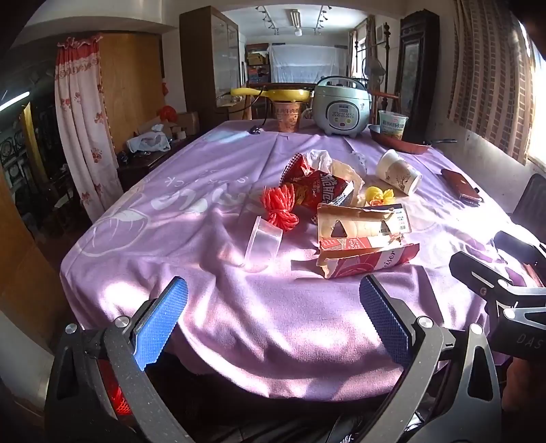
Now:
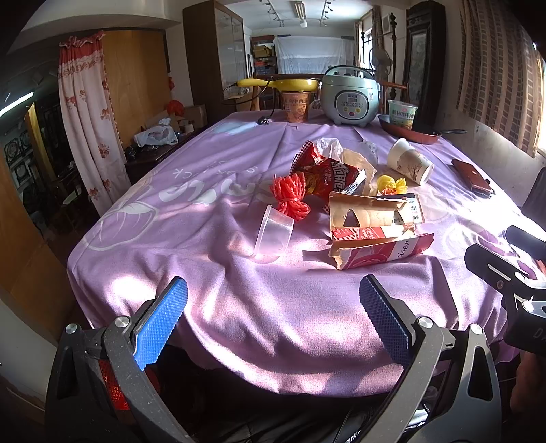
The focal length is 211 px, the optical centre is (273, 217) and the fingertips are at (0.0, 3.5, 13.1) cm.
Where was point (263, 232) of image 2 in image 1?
[252, 242]
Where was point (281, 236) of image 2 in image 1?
[270, 246]
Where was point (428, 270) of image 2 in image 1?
[413, 278]
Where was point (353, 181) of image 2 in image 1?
[341, 193]
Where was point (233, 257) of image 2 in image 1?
[223, 266]
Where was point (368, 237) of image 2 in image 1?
[354, 247]
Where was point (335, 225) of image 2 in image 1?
[322, 236]
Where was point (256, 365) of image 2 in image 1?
[246, 370]
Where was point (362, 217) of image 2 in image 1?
[349, 227]
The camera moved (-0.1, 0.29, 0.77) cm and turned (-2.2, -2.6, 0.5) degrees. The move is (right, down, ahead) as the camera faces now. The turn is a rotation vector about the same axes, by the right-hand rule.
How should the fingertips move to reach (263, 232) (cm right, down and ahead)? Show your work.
Match in image 1: (252, 242)
Lens distortion: small
Corrected for the turn = (252, 242) rotated by (2.2, 2.6, -0.5) degrees = (262, 234)
Parallax in y = 234 − 232 = 2 px, too small to triangulate
Estimated depth ≈ 20.0 cm
Right of the camera = (x − centre x) × depth / focal length = (263 − 273) × 20.0 / 211 = -0.9 cm
Down from the camera = (y − centre y) × depth / focal length = (232 − 217) × 20.0 / 211 = 1.4 cm
From the fingertips = (right, down, depth) − fingertips = (-0.9, 1.4, 20.0) − (0.0, 3.5, 13.1) = (-0.9, -2.1, 6.9) cm
Between the fingers? no
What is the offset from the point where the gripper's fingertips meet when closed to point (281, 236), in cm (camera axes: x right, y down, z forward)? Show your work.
Match in image 1: (270, 246)
Lens distortion: small
Corrected for the turn = (270, 246) rotated by (2.2, 2.6, -0.5) degrees = (280, 238)
Parallax in y = 238 − 236 = 2 px, too small to triangulate
Estimated depth ≈ 20.5 cm
Right of the camera = (x − centre x) × depth / focal length = (281 − 273) × 20.5 / 211 = 0.8 cm
Down from the camera = (y − centre y) × depth / focal length = (236 − 217) × 20.5 / 211 = 1.8 cm
From the fingertips = (right, down, depth) − fingertips = (0.8, 1.8, 20.5) − (0.0, 3.5, 13.1) = (0.8, -1.7, 7.4) cm
Between the fingers? no
